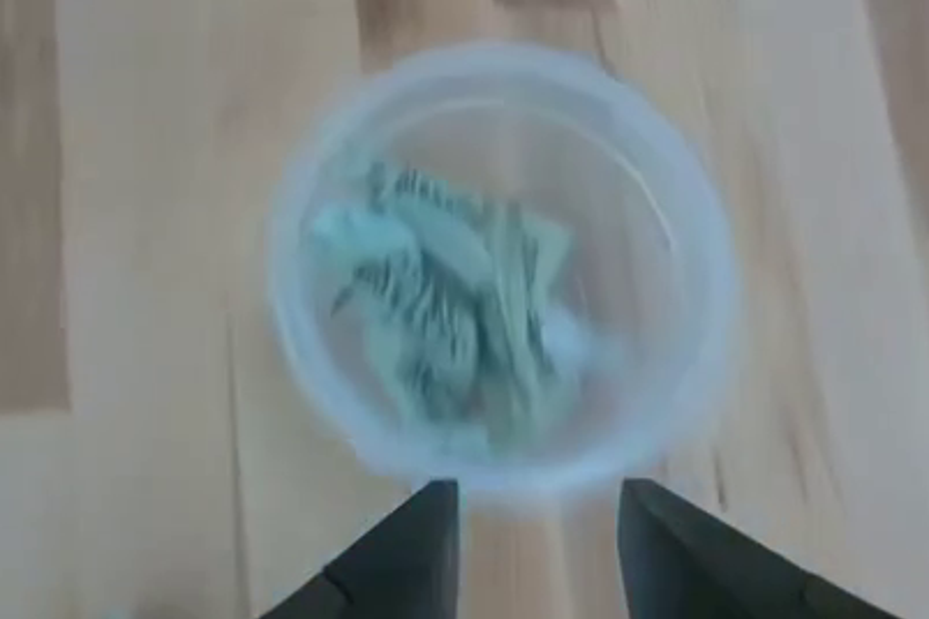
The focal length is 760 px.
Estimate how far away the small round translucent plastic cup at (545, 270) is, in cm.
17.4
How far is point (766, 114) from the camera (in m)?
0.247
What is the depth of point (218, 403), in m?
0.209
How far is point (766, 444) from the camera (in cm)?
22.9
